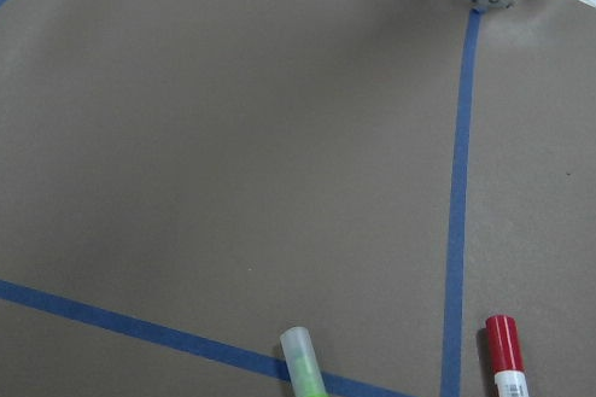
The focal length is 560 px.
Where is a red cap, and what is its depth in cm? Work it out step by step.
Location: (502, 330)
Edge pixels: (499, 316), (508, 369)
Size in pixels = √((508 - 499)² + (369 - 316)²) = 54 px
Actual size ≈ 3.0 cm
Distance = focal length × actual size / size in pixels = 560 × 3.0 / 54 = 31.1 cm
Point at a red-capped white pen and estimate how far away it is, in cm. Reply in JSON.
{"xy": [515, 390], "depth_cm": 29.7}
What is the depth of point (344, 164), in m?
0.402
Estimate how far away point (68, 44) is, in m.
0.472
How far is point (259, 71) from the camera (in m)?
0.457
